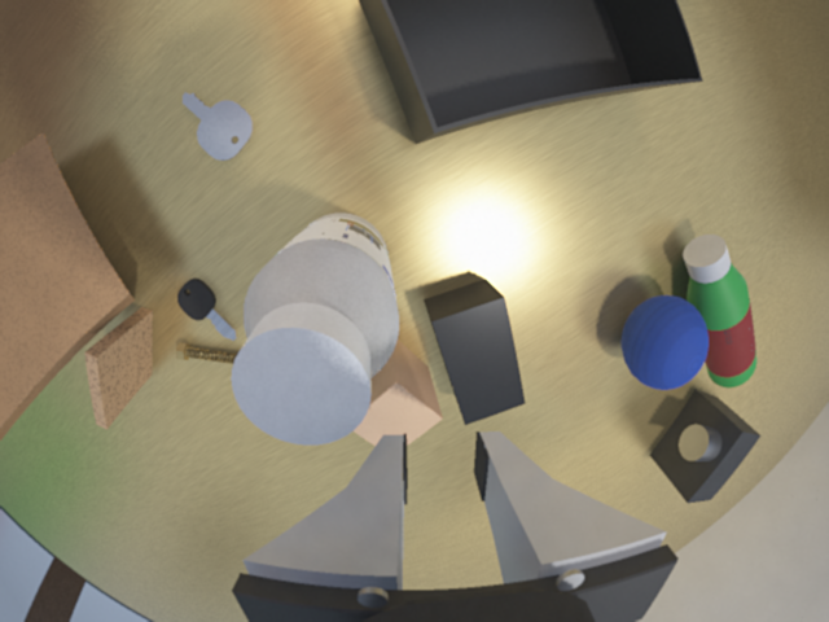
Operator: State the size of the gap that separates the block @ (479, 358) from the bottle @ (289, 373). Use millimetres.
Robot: about 23 mm
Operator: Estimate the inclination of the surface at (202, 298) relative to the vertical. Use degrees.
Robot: about 89°
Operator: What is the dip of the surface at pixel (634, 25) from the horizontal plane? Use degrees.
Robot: about 90°
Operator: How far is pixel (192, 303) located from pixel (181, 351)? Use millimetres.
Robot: about 28 mm
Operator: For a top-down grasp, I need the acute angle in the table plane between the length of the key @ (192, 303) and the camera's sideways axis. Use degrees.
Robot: about 50°
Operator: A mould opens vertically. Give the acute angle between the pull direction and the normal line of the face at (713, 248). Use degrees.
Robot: about 90°
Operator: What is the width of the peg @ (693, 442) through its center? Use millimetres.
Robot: about 28 mm
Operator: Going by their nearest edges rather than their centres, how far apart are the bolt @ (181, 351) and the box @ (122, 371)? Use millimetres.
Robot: about 21 mm
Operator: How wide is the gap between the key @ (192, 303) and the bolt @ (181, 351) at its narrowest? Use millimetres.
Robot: about 7 mm
